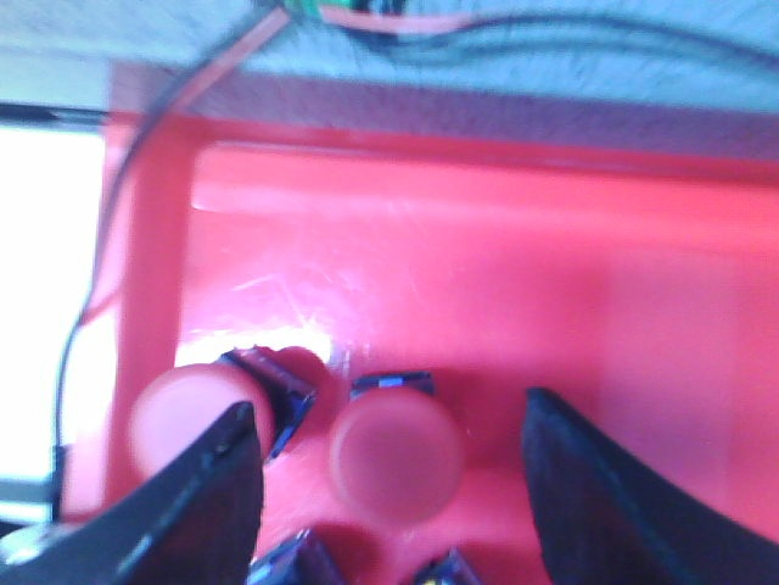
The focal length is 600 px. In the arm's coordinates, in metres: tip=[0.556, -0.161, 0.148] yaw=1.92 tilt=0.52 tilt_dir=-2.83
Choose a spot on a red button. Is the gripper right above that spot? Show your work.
Red button: at (396, 441)
Where the gripper would land: (396, 423)
Error right in the image ≈ 0.000 m
Error up in the image ≈ -0.004 m
Image right, in the arm's axes = (cos(yaw), sin(yaw)) = (cos(1.92), sin(1.92)) = (-0.342, 0.940)
Image up, in the arm's axes = (-sin(yaw), cos(yaw)) = (-0.940, -0.342)
Move = error right × image right + error up × image up = 0.000 × (-0.342, 0.940) + (-0.004) × (-0.940, -0.342) = (0.004, 0.001) m
Goal = tip + move = (0.556, -0.161) + (0.004, 0.001) = (0.560, -0.160) m
Length of the move = √(0.004² + 0.001²) = 0.004 m
Lined up (within 0.02 m)? 0.004 < 0.02, so yes
